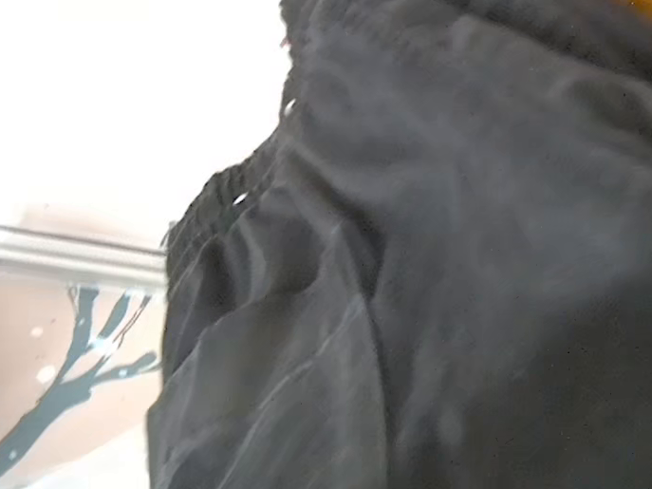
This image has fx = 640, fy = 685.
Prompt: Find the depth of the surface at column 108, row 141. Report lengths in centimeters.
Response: About 81.3 cm.

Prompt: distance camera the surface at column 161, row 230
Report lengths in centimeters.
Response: About 93.4 cm.

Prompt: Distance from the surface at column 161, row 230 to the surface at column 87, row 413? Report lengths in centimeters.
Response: About 22.7 cm.

